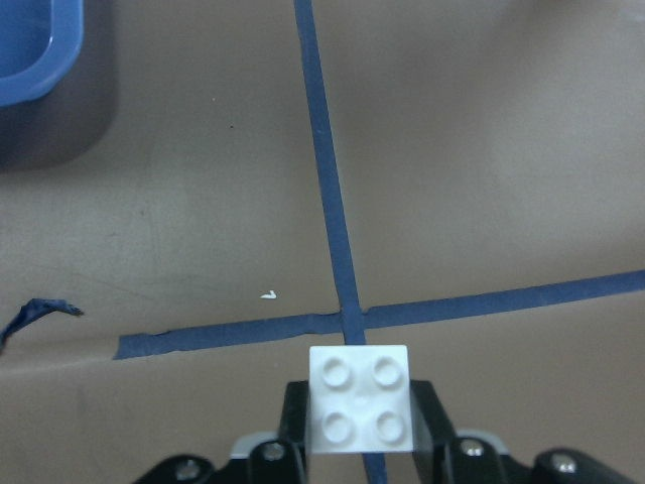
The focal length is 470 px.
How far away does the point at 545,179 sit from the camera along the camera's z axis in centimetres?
24.9

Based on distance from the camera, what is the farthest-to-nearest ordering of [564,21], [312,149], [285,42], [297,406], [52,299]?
[564,21], [285,42], [312,149], [52,299], [297,406]

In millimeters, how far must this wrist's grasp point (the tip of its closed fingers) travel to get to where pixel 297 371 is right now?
52

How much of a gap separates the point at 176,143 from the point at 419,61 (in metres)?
0.142

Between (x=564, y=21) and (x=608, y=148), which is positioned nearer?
(x=608, y=148)

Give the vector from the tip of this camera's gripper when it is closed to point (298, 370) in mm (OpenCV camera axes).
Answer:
(-23, -1, 47)

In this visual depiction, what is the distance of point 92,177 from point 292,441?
16.9 cm

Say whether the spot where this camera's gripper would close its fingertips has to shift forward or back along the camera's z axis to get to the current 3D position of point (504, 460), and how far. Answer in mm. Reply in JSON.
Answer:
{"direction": "back", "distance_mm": 45}

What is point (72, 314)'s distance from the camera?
205 millimetres

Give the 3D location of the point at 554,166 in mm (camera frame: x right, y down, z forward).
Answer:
(124, -41, 252)

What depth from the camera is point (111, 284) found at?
21.1cm

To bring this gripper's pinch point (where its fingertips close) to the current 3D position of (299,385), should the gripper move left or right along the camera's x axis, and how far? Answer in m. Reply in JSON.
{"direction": "left", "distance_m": 0.020}

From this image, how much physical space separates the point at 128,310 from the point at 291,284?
73 mm

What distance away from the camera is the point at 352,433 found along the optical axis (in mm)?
144

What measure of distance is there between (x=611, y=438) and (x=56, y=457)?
9.38 inches

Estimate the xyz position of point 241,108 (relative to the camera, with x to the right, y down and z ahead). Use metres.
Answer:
(-0.044, -0.070, 0.245)

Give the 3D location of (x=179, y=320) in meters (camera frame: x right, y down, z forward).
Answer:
(-0.064, 0.035, 0.209)

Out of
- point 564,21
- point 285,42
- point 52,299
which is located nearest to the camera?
point 52,299

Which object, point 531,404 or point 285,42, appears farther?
point 285,42

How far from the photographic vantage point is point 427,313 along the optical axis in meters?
0.221

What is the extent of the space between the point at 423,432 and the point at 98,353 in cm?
14.4

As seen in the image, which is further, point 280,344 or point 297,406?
point 280,344

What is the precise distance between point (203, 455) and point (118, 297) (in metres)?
0.077

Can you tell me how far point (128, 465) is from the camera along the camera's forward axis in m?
0.189

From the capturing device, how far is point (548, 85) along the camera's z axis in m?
0.270

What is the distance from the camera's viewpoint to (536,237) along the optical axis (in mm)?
238

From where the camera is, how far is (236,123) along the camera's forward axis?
24.2cm
